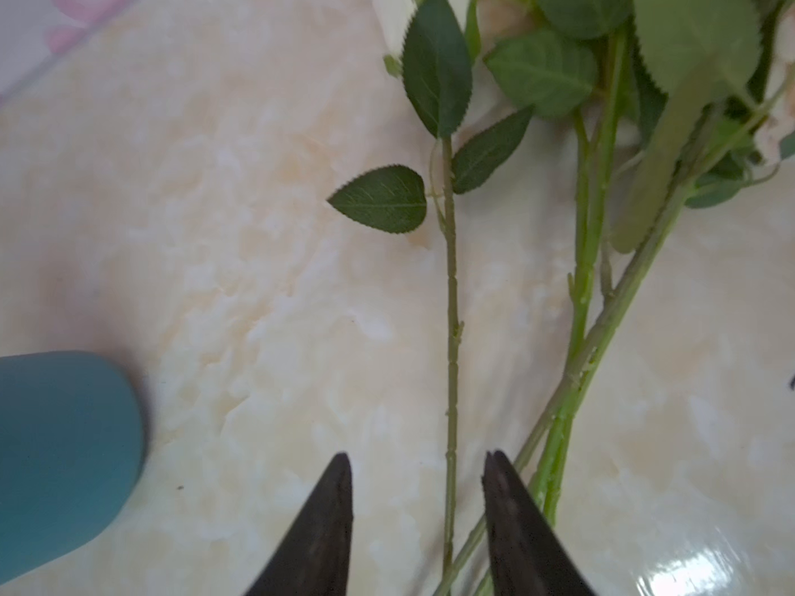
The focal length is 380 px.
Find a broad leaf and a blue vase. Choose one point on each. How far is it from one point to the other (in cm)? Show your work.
Broad leaf: pixel (489, 149), depth ≈ 16.4 cm
Blue vase: pixel (9, 441), depth ≈ 15.8 cm
Difference across the image ≈ 23.2 cm
Depth difference = 16.4 - 15.8 = 0.6 cm
Distance = √(difference across the image² + depth difference²) = √(23.2² + 0.6²) = 23.2 cm
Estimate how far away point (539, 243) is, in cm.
18.5
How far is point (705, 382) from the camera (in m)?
0.162
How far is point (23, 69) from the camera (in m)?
0.302
